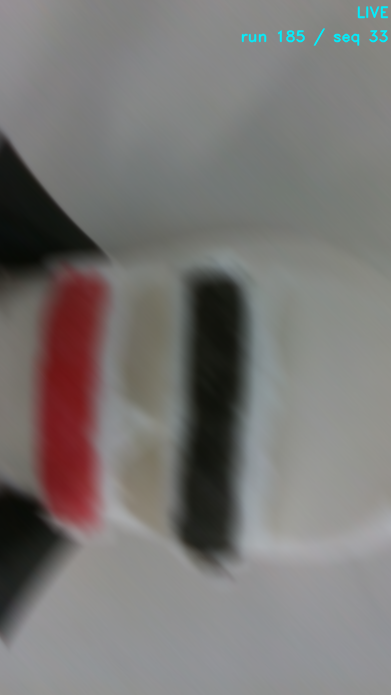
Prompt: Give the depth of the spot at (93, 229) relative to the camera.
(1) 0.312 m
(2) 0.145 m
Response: 2

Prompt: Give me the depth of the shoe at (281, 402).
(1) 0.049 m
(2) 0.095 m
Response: 2

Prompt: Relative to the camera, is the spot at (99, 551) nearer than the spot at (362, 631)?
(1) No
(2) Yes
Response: 1

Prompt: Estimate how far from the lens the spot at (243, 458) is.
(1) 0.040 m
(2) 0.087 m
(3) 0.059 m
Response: 2

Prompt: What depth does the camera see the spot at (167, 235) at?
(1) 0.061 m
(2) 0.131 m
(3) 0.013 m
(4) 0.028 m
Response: 2

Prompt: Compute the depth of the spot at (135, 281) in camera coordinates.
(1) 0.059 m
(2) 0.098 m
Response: 2

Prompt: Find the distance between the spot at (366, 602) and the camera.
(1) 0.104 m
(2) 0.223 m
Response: 1

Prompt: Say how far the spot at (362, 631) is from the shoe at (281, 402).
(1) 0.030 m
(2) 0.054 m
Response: 2

